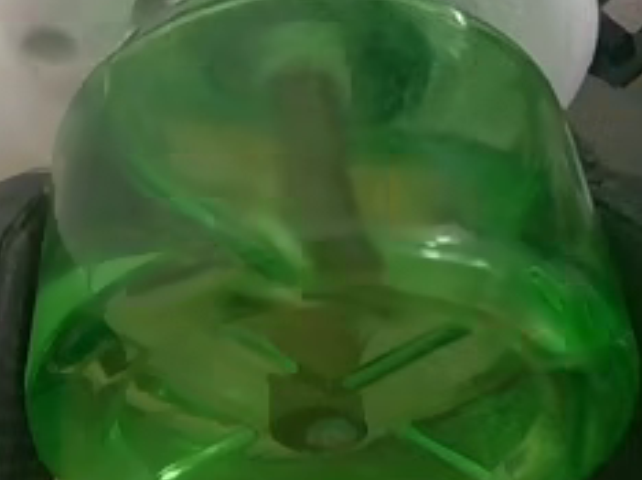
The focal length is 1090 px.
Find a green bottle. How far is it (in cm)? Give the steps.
Location: (333, 327)
Edges: (54, 222), (617, 294)
Size in the image = sqrt((617 - 54)^2 + (294 - 222)^2) = 568 px
Physical size: about 3.9 cm
Depth = focal length * physical size / size in the image = 1090 * 3.9 / 568 = 7.5 cm
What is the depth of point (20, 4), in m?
0.101
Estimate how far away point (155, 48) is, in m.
0.081
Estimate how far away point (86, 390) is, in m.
0.075
